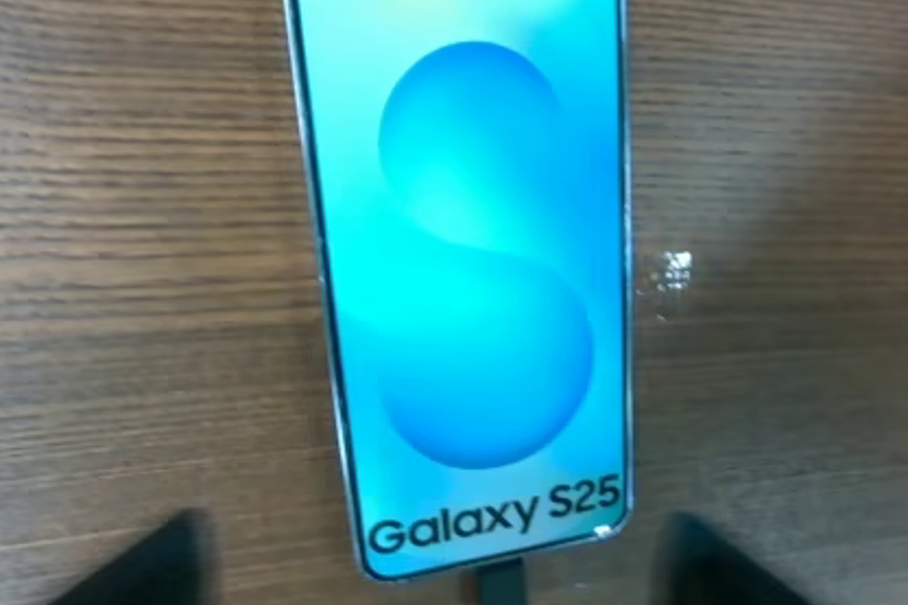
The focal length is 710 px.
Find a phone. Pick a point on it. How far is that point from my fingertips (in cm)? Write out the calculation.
Where the fingertips would meet: at (441, 547), depth: about 9.5 cm
Phone: at (459, 3), depth: about 14.2 cm
Ahead = object depth - fingertip depth = 14.2 - 9.5 = 4.7 cm
Right of the fingertips: about 0.3 cm
Down from the fingertips: about -9.3 cm
Straight-line distance = sqrt(ahead^2 + right^2 + down^2) = sqrt(4.7^2 + 0.3^2 + (-9.3)^2) = 10.4 cm
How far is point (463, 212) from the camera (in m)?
0.15
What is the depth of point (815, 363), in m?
0.20
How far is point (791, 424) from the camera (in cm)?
20.1
